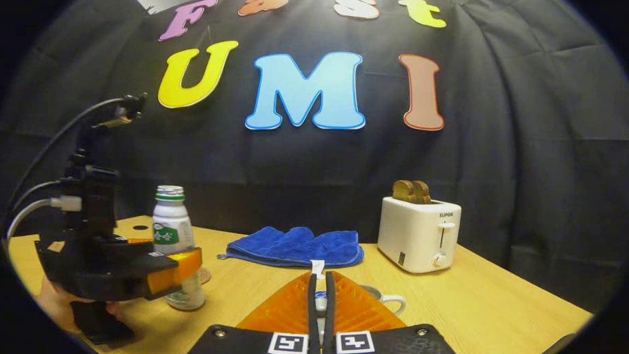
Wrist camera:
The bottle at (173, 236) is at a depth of 204 mm.
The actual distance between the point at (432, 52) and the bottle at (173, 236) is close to 949 mm.
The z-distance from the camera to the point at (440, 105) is 604 mm.
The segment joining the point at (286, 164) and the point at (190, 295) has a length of 479 mm.
